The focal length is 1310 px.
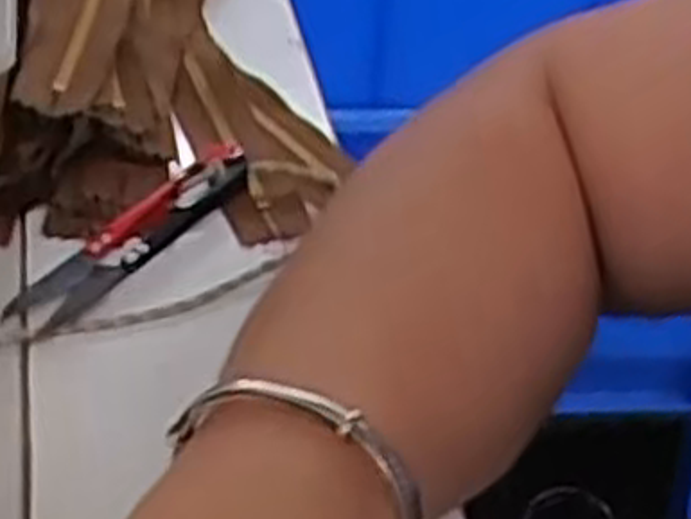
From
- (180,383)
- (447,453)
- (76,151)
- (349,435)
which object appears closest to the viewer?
(349,435)

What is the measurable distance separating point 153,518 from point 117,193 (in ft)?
0.56

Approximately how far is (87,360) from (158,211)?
0.07m

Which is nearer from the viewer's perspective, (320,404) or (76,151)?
(320,404)

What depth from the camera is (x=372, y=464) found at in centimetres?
28.3

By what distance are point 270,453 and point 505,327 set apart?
0.08 meters

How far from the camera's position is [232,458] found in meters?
0.28

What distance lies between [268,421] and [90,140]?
17.8 cm

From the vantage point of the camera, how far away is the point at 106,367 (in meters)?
0.38

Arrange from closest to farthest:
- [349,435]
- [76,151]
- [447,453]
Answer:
[349,435] → [447,453] → [76,151]

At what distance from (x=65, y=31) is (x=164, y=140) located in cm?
7.6

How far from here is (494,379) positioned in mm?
326

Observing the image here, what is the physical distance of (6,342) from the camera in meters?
0.38

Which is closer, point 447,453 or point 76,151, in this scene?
point 447,453

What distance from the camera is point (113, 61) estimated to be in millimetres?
480

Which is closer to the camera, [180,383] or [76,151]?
[180,383]

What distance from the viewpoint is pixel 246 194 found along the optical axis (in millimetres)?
444

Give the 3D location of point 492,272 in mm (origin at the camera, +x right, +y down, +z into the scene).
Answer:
(37, 3, 328)

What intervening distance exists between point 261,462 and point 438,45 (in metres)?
0.68

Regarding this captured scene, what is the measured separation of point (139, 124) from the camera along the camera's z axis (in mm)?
440

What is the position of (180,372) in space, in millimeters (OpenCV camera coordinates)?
(-48, 33, 384)

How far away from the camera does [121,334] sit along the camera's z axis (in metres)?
0.39

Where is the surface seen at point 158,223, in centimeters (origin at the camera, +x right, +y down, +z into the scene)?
(-6.0, -1.1, 42.4)
